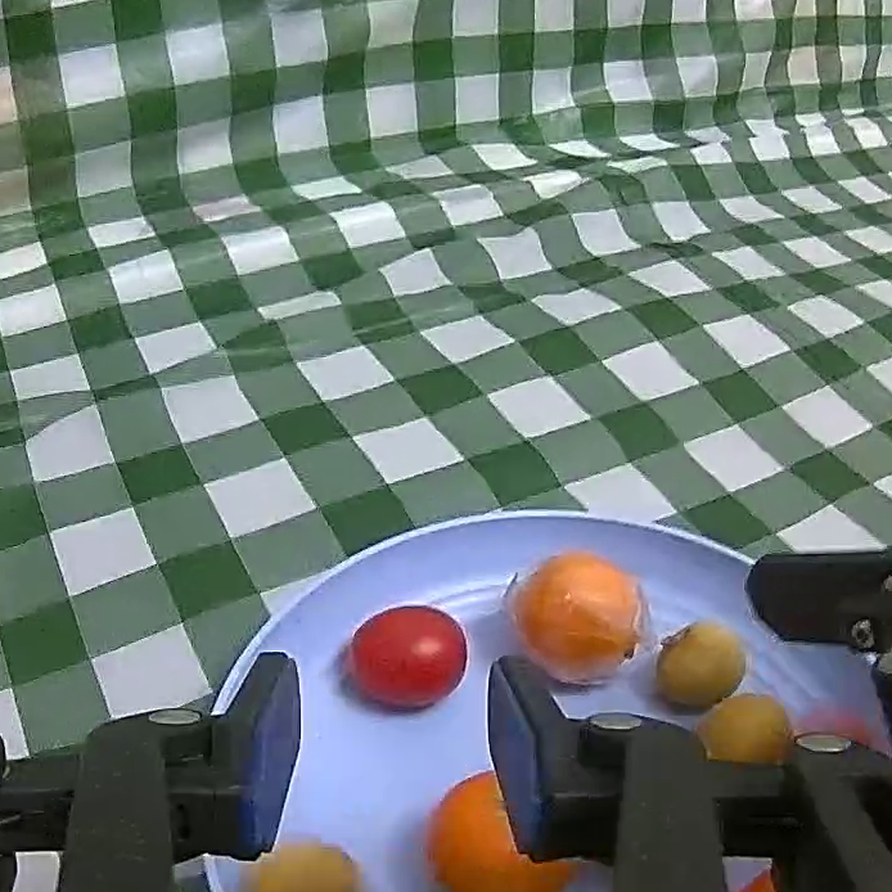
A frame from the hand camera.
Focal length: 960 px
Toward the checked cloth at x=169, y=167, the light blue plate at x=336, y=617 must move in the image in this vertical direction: up.
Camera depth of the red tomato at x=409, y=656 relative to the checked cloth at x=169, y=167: closer.
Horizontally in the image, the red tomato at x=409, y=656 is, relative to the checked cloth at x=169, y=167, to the right.
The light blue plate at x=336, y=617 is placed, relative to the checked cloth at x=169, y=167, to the right in this shot.
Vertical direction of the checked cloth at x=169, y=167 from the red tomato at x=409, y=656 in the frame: up
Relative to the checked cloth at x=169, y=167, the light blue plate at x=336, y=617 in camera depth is closer.
